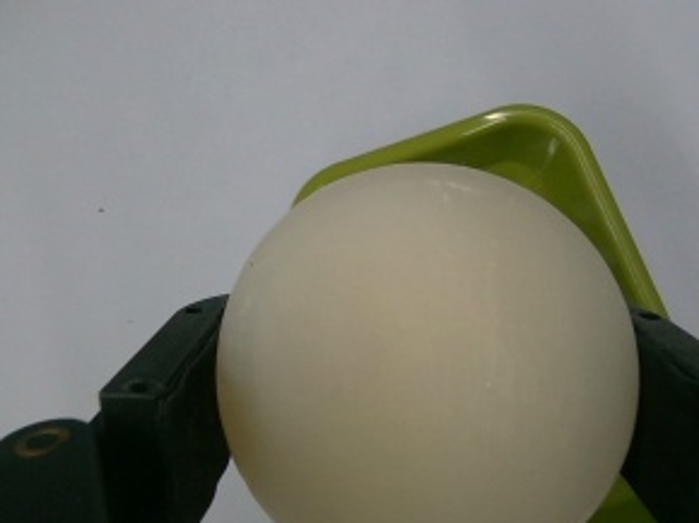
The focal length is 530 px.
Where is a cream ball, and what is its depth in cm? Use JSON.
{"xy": [427, 362], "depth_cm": 6.8}
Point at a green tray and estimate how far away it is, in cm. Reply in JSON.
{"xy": [519, 140], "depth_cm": 16.2}
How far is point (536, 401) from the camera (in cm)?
6.7
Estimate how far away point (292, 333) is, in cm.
7.2
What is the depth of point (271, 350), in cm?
7.3
